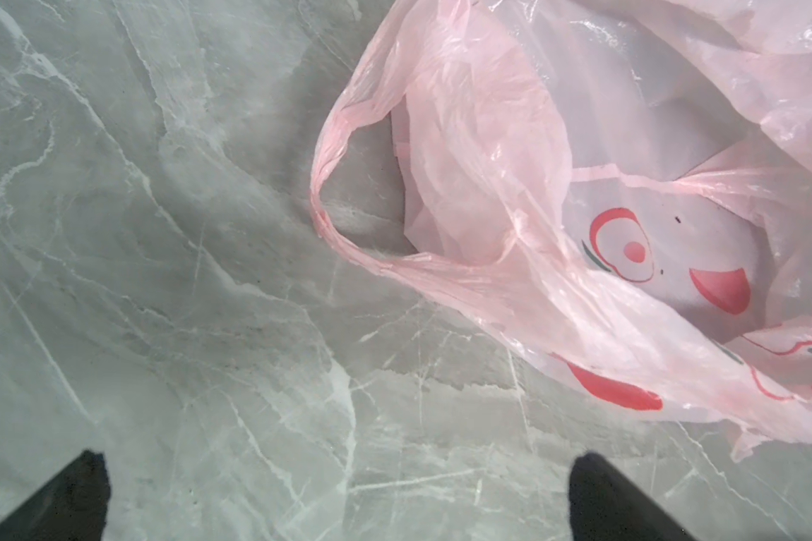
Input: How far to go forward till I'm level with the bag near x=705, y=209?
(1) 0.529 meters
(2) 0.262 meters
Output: (2)
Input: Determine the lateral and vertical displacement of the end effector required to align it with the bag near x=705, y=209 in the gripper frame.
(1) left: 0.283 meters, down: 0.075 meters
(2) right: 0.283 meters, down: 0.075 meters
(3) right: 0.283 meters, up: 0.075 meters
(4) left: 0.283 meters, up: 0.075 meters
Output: (2)
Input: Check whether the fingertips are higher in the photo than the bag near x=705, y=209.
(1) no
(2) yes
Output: (1)
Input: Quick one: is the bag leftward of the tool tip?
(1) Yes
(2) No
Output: (2)
